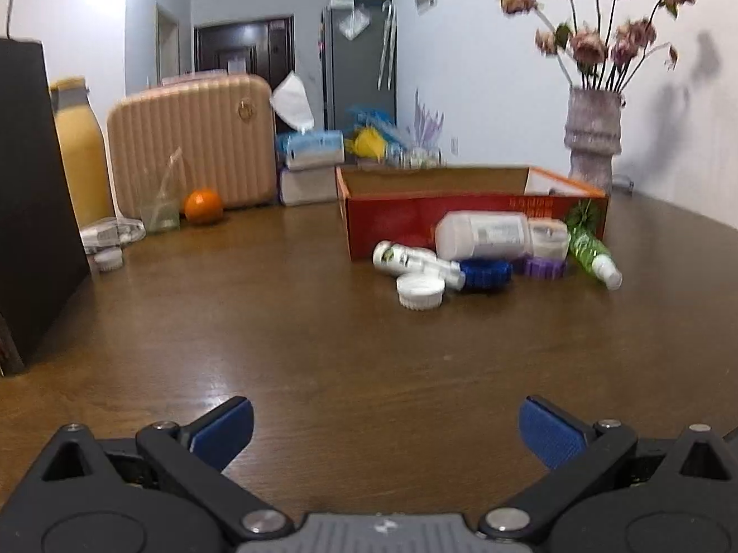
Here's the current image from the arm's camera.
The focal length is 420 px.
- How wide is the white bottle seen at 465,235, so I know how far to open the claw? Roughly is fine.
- 4cm
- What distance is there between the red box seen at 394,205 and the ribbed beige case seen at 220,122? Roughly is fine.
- 40cm
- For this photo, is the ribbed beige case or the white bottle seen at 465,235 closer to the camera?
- The white bottle
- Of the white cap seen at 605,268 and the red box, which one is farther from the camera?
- The red box
